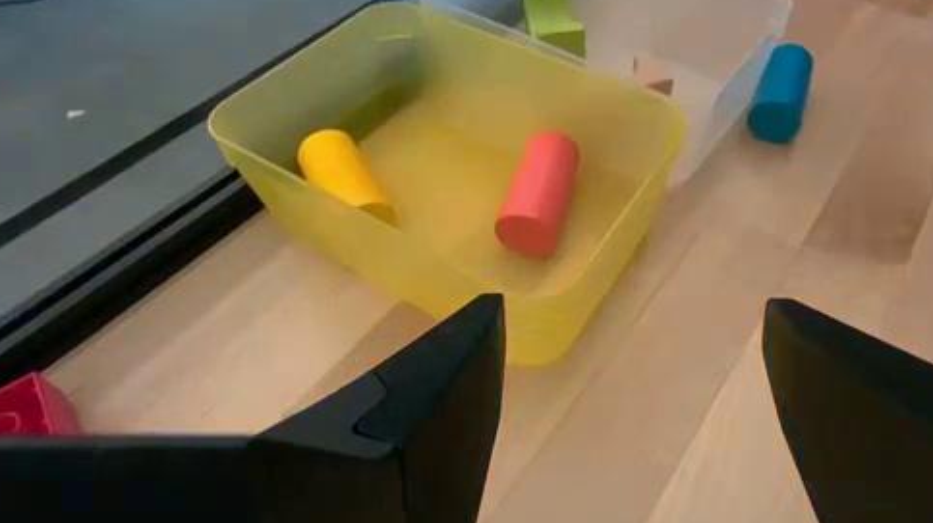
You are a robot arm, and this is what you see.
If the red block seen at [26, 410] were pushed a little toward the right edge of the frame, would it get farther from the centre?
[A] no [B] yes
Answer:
A
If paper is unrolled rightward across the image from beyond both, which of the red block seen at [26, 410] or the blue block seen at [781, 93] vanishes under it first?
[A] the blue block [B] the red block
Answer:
B
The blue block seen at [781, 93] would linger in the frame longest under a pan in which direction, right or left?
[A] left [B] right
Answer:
B
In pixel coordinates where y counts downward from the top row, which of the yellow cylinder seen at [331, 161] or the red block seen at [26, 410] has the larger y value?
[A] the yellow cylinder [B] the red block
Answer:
B
